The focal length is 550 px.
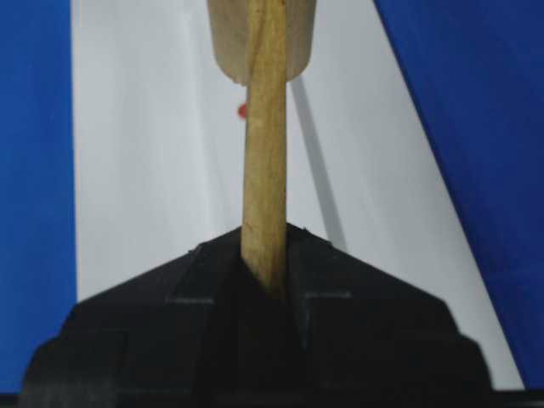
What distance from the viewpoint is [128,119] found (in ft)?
1.19

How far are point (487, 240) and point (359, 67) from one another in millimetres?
149

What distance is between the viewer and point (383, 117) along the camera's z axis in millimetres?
372

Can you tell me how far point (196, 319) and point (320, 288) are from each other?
0.02 meters

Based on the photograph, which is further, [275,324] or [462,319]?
[462,319]

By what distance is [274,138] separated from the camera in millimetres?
128

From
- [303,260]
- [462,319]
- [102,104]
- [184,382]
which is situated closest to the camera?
[184,382]

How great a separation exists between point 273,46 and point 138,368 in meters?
0.09

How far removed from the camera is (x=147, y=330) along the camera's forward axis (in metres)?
0.07

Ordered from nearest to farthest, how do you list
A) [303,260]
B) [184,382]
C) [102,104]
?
[184,382]
[303,260]
[102,104]

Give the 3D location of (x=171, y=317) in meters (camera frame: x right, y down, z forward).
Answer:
(-0.014, 0.015, 0.077)

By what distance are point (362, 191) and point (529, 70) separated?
15.3 centimetres

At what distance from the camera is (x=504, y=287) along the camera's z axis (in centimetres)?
32.1

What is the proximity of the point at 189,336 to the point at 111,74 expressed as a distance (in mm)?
340

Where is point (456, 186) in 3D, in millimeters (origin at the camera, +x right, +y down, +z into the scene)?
(120, -16, 351)

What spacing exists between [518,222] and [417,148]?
3.02 inches

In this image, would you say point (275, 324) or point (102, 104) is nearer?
point (275, 324)

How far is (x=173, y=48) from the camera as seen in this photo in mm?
391

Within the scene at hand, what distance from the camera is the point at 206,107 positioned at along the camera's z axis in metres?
0.35

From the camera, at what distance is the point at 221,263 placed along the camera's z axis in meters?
0.11

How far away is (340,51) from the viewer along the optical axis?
1.308 ft

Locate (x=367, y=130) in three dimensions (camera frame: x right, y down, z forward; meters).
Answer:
(0.066, -0.054, 0.366)

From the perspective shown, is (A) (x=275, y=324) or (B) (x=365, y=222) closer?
(A) (x=275, y=324)
